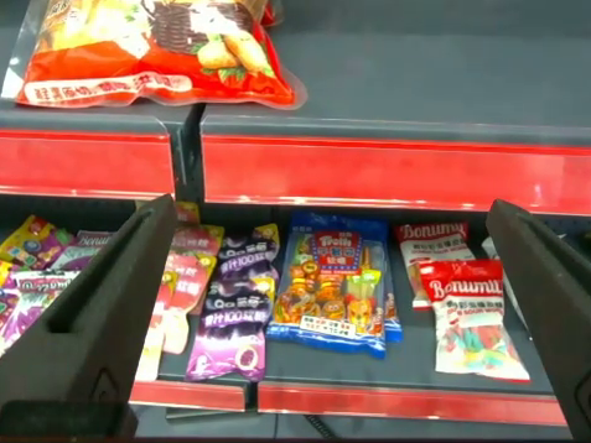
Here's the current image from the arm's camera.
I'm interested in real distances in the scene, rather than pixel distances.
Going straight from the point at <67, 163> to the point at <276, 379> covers 30 centimetres.
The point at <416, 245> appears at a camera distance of 54 centimetres.
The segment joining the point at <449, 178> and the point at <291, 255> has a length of 30 centimetres.
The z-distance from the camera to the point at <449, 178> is 24 centimetres.
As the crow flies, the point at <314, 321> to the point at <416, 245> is 18 centimetres.
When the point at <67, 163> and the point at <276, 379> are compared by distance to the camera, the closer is the point at <67, 163>.
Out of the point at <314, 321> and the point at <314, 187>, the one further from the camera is the point at <314, 321>.
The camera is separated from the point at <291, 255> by 52 centimetres.
